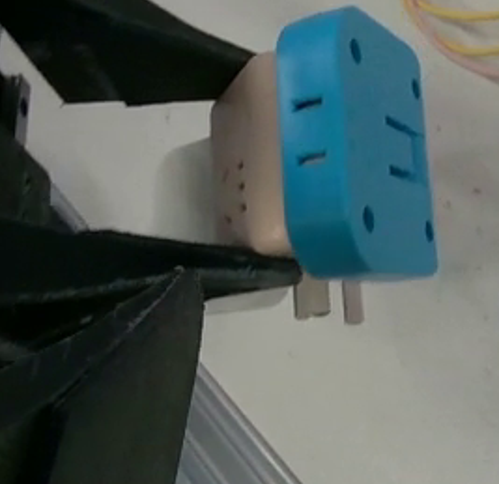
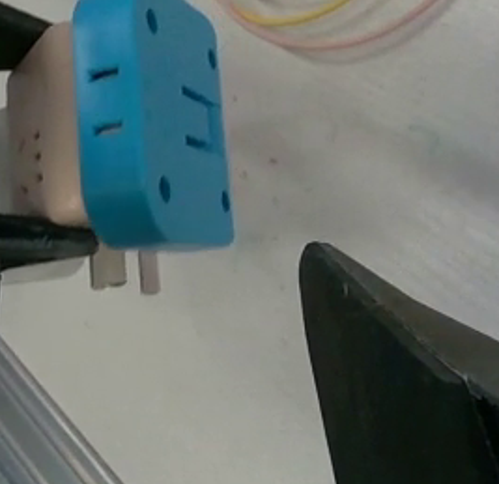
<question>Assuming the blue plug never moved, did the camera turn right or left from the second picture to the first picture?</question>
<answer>left</answer>
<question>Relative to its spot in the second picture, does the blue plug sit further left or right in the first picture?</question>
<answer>right</answer>
